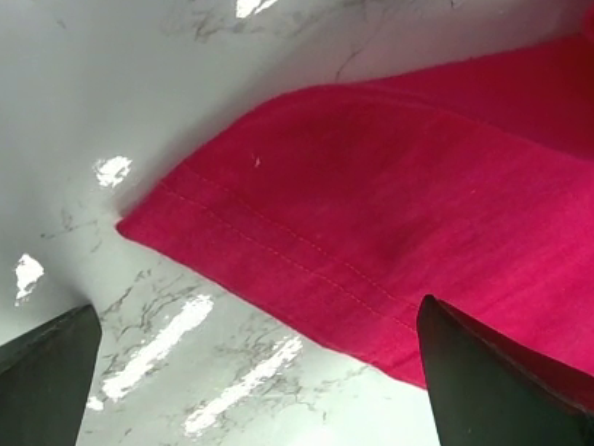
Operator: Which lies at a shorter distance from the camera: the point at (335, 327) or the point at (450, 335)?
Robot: the point at (450, 335)
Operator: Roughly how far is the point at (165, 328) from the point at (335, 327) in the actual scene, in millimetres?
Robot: approx. 50 mm
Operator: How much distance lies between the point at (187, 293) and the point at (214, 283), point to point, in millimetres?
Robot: approx. 8 mm
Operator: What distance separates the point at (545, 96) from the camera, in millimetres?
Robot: approx. 111 mm
